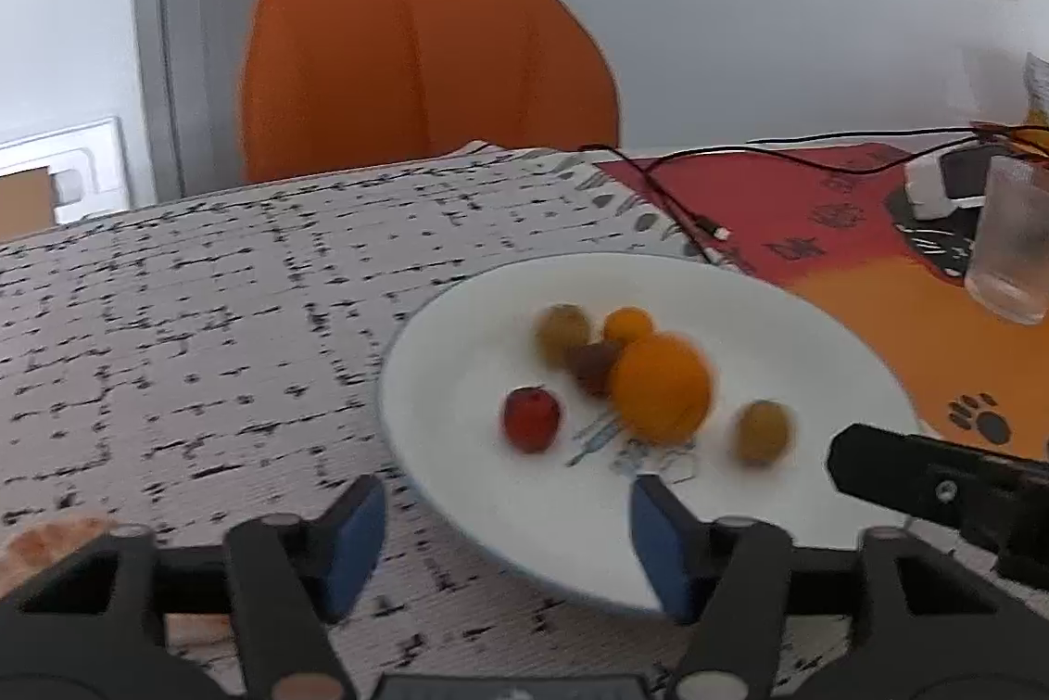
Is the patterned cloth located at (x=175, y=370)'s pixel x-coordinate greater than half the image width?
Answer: No.
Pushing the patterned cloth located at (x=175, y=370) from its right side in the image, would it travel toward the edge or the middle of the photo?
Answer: The edge.
